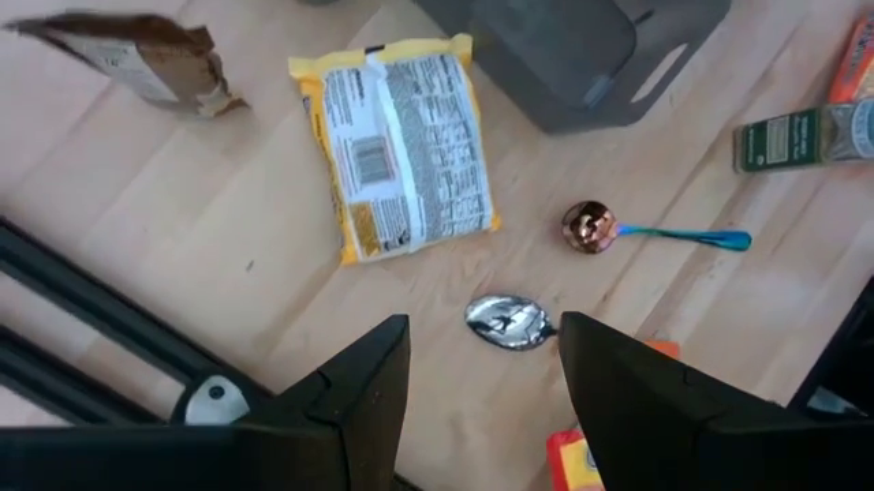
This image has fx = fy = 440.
[INFO] the yellow-white noodle packet real width (m): 0.10
